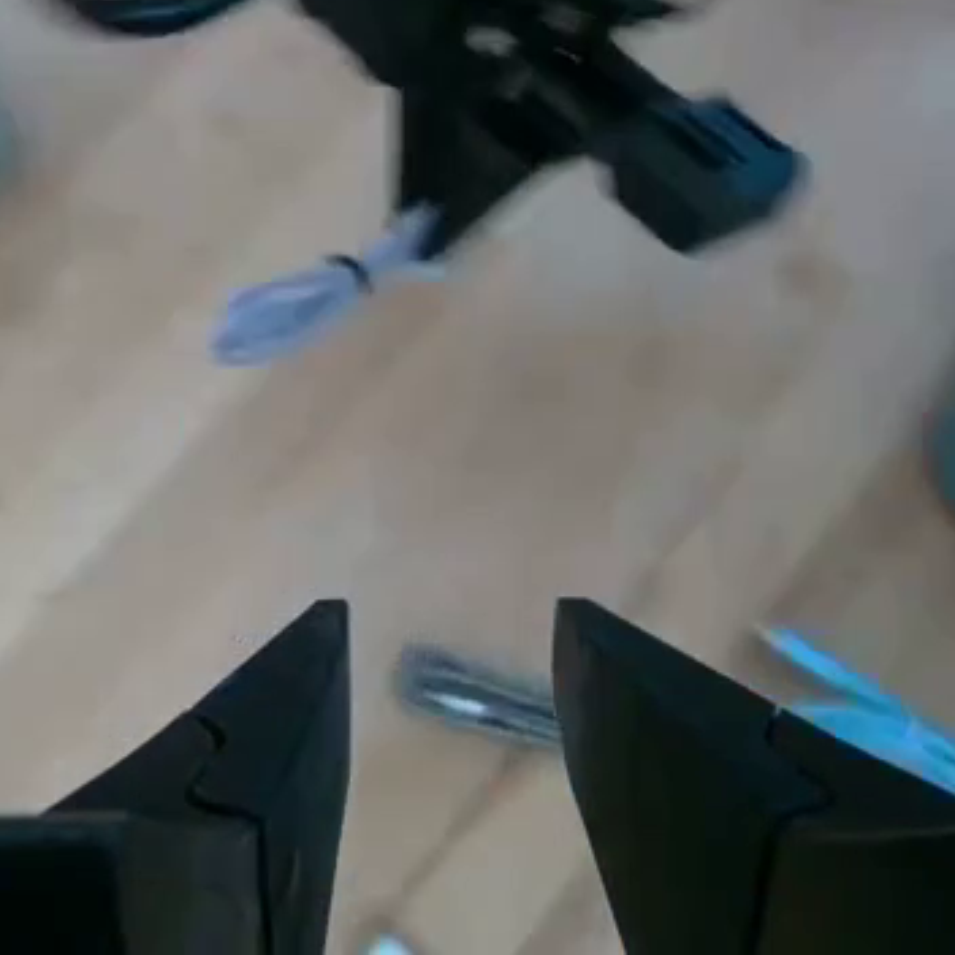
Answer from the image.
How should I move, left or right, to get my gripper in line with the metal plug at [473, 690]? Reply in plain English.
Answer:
Confirmed: right.
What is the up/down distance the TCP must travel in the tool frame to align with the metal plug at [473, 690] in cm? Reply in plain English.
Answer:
Around 14.1cm down, I think.
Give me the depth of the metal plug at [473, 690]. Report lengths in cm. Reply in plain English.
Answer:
Estimated at 34.5cm.
